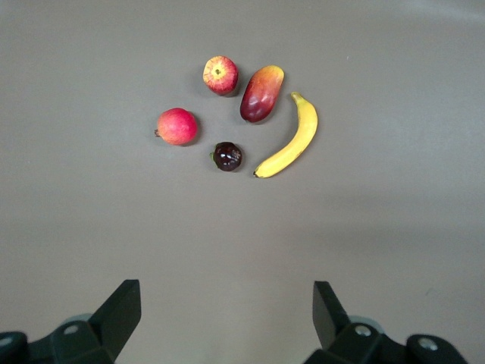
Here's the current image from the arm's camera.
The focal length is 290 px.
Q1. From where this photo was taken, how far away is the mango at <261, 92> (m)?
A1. approx. 0.569m

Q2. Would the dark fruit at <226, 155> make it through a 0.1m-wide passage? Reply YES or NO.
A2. YES

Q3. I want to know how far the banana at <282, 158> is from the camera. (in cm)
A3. approx. 59.3cm

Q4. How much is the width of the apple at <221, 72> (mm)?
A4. approx. 68mm

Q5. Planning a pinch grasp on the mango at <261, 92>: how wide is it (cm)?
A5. approx. 6.4cm

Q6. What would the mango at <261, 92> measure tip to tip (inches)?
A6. approx. 4.6in

